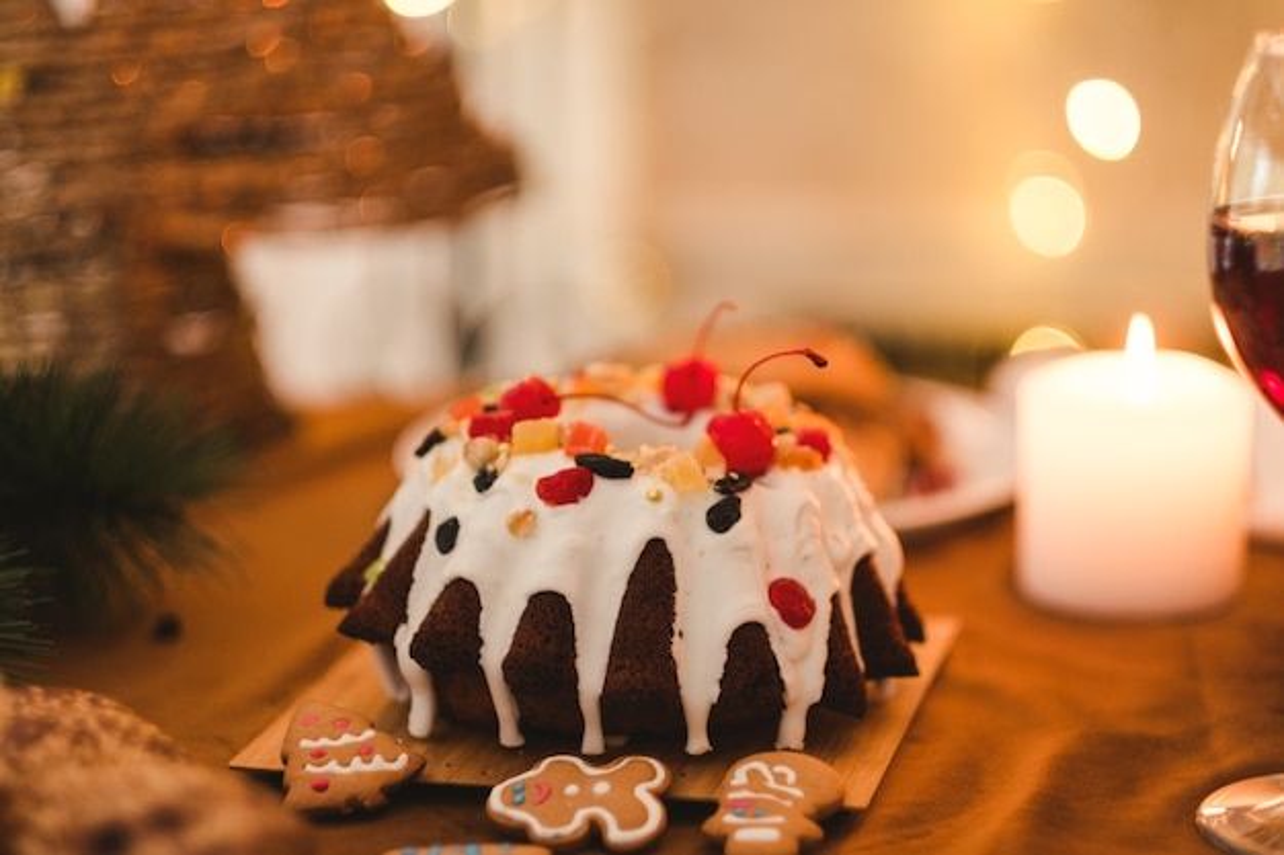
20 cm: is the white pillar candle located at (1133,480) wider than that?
no
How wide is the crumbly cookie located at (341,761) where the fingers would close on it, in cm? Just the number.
4.8
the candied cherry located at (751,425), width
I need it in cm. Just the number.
2.2
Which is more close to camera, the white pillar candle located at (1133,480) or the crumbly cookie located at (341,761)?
crumbly cookie
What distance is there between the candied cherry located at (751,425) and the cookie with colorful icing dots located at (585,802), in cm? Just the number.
16.2
